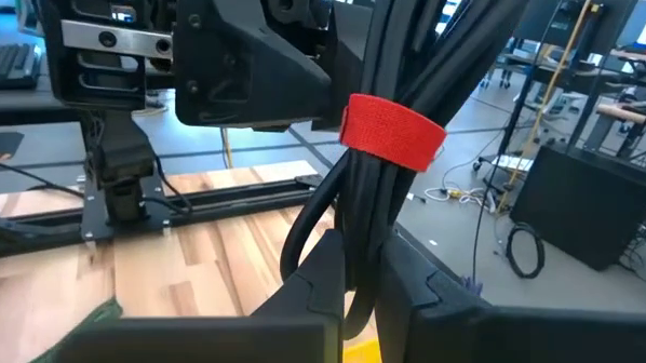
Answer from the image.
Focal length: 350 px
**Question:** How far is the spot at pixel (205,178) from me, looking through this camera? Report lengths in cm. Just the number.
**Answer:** 73

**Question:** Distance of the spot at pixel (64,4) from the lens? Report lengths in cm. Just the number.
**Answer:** 13

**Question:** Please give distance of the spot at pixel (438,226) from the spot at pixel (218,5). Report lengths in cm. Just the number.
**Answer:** 228

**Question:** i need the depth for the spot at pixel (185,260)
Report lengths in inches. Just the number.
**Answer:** 21

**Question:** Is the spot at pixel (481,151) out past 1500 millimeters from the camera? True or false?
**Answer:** True.

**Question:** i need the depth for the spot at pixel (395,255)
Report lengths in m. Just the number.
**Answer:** 0.08

